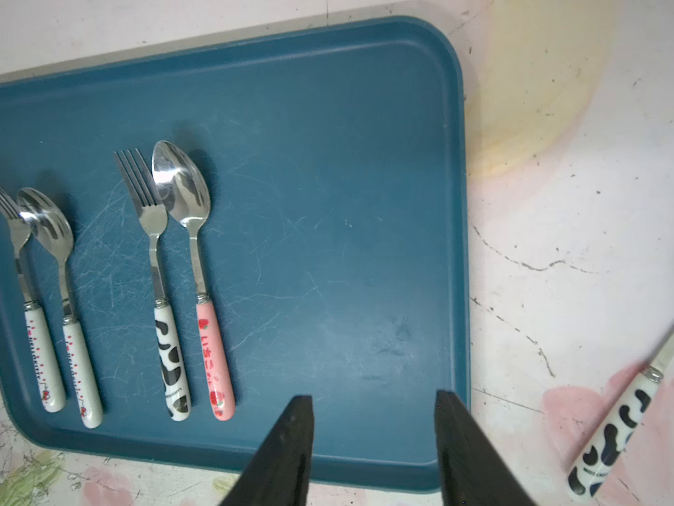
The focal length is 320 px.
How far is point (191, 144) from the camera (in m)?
0.210
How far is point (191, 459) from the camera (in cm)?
24.6
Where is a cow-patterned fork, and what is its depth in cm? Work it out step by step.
Pixel: (131, 164)
Edges: (134, 151), (189, 414)
Size in pixels = √((189 − 134)² + (414 − 151)²) = 269 px
Real size ≈ 18.1 cm
Distance from the camera = focal length × real size / size in pixels = 320 × 18.1 / 269 = 21.5 cm
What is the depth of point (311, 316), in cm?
21.2
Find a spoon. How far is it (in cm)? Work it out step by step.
Pixel: (41, 212)
Edges: (36, 190), (103, 414)
Size in pixels = √((103 − 36)² + (414 − 190)²) = 234 px
Real size ≈ 16.8 cm
Distance from the camera = focal length × real size / size in pixels = 320 × 16.8 / 234 = 23.0 cm
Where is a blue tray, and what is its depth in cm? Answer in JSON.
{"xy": [316, 122], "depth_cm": 19.3}
